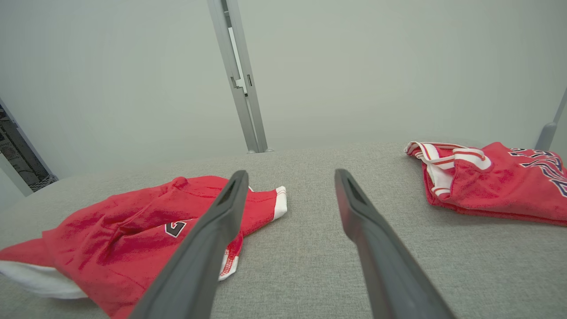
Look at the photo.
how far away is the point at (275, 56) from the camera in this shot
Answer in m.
0.649 m

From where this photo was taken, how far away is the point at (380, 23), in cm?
58.2 cm

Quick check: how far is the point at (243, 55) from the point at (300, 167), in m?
0.446 m

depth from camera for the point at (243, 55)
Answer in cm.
65.6 cm

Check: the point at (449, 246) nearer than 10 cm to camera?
No

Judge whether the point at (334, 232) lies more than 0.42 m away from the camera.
No

